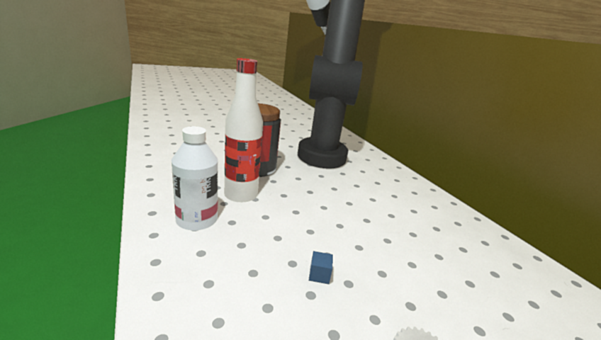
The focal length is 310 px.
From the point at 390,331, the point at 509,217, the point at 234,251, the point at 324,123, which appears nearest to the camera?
the point at 390,331

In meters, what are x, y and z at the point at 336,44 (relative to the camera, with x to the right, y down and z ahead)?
(0.074, -0.255, 0.617)

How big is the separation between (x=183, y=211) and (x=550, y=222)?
0.738m

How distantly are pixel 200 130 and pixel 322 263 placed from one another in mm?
237

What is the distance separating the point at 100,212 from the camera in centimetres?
146.1

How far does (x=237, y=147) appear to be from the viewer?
0.482 meters

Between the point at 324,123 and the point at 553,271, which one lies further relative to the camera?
the point at 324,123

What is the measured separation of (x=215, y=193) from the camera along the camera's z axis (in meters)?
0.447

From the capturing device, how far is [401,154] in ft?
3.378

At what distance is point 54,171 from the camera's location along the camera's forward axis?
173.9cm

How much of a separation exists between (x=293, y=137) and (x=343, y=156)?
0.655ft

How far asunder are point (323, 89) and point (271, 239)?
334mm

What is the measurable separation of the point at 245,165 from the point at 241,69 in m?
0.148

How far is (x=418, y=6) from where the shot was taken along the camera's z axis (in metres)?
2.360

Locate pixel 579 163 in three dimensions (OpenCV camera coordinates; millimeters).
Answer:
(550, -13, 602)

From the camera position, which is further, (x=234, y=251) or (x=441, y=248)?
(x=441, y=248)

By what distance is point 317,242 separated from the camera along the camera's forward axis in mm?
457

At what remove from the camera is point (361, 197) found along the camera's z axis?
0.593 m

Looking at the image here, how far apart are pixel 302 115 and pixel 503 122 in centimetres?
58.6

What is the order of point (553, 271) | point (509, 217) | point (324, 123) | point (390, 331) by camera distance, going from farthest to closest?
point (509, 217)
point (324, 123)
point (553, 271)
point (390, 331)

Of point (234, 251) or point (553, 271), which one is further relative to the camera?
point (553, 271)

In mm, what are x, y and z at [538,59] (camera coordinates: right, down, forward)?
(506, -235, 648)

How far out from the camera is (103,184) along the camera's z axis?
1.680 metres
